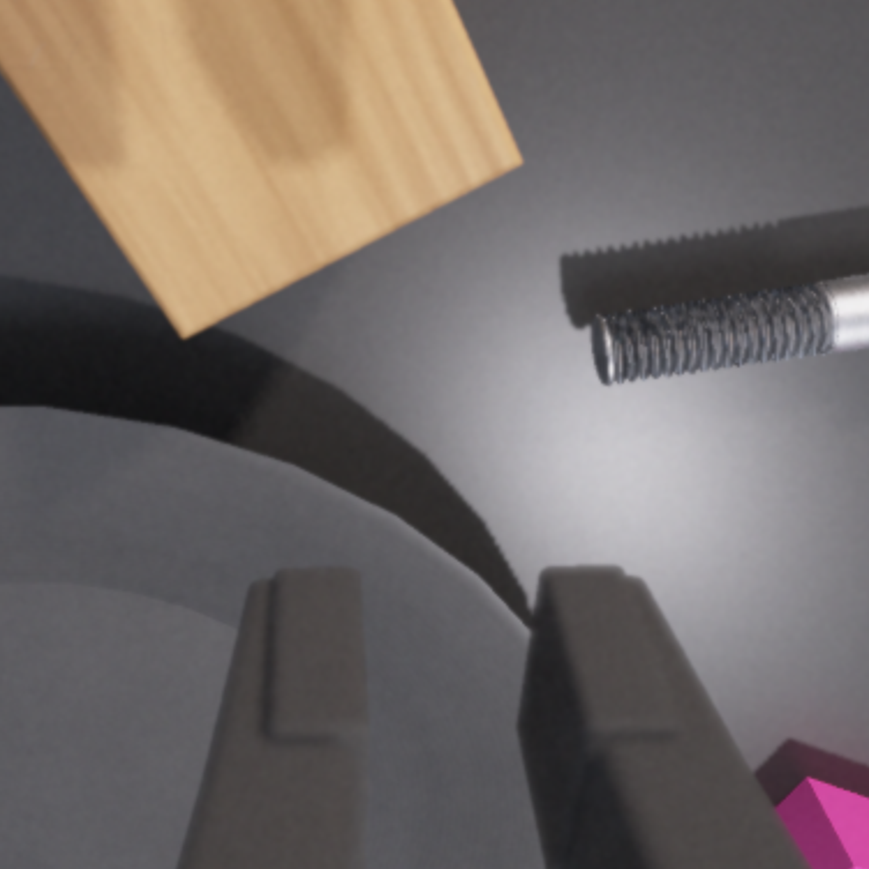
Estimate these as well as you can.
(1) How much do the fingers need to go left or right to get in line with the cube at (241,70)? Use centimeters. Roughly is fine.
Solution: Around 2 centimeters left.
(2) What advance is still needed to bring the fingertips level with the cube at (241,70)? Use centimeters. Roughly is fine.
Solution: Approximately 5 centimeters.
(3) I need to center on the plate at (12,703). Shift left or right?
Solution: I'd say left.
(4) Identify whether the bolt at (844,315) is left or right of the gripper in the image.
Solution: Right, I think.
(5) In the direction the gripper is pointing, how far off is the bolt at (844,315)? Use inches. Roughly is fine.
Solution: Close to 3 inches.
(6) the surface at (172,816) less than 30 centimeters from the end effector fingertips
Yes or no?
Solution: yes
